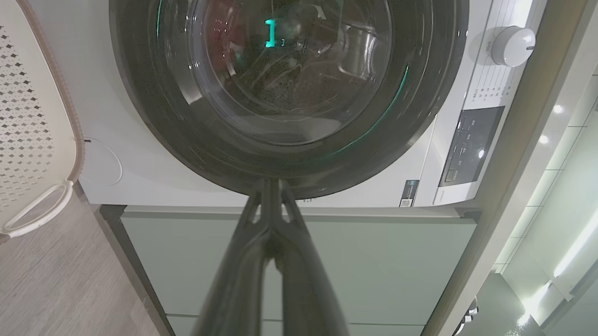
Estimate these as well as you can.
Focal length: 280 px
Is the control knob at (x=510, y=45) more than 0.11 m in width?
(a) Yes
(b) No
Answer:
(b) No
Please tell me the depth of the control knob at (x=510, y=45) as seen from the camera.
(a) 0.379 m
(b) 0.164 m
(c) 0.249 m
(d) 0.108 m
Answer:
(a) 0.379 m
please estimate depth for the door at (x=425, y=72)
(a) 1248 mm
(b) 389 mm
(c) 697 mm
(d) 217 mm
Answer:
(b) 389 mm
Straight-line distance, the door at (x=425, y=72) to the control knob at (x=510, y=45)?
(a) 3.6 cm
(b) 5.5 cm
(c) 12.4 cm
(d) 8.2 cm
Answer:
(c) 12.4 cm
